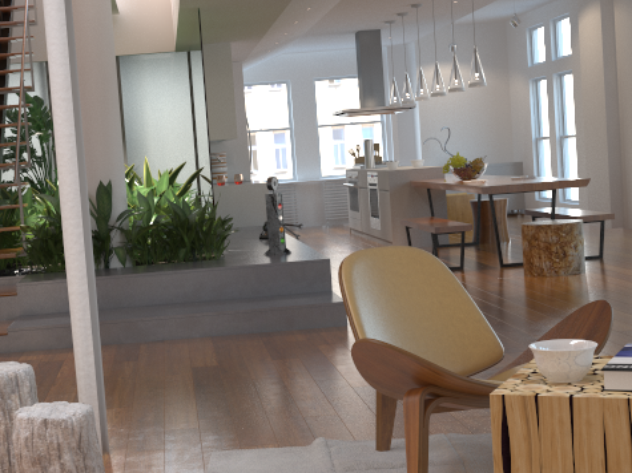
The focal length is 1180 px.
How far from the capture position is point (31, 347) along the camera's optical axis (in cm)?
711

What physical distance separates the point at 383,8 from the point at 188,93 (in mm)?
2246

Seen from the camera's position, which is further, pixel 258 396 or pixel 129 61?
pixel 129 61

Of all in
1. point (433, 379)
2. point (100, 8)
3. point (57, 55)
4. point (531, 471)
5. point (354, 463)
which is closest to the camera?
point (531, 471)

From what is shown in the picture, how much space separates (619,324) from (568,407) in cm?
429

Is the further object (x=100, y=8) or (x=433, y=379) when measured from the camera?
(x=100, y=8)

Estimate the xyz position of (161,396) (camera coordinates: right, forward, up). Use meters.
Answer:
(-0.72, 5.47, -0.75)

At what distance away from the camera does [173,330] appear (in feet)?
23.7

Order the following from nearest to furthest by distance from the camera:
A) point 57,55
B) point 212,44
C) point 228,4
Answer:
point 57,55 → point 228,4 → point 212,44

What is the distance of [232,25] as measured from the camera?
10564 millimetres

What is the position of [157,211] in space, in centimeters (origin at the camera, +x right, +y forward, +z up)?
(-117, 868, 18)

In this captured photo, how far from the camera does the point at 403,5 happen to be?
1244cm

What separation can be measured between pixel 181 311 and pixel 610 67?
7.46 meters

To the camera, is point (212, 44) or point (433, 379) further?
point (212, 44)

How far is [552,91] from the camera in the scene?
15280 mm

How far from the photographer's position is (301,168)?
17.3 m

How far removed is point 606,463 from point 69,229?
2.36 meters

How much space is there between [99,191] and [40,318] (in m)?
1.11

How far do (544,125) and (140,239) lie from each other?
8.85m

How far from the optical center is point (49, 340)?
7.12 m

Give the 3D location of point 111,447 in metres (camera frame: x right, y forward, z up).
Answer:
(-0.80, 4.54, -0.82)

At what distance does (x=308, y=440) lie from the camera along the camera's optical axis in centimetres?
448

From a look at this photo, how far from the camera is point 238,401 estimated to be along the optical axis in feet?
17.2
